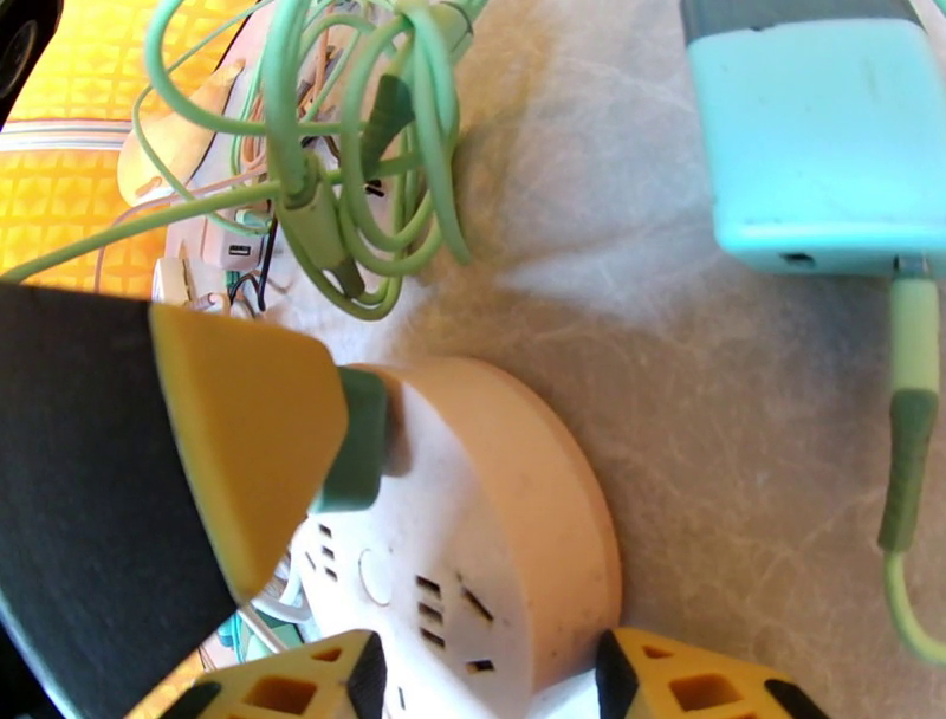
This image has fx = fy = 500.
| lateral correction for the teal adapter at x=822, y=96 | right |
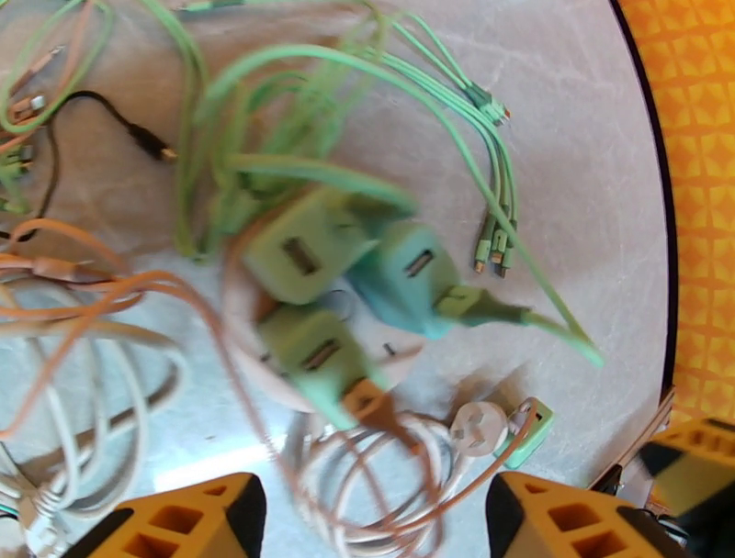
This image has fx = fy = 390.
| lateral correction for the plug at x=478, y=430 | right |
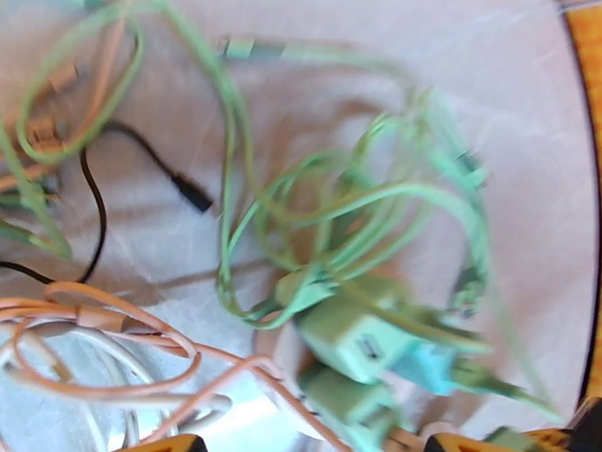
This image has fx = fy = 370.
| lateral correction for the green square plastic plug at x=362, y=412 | right |
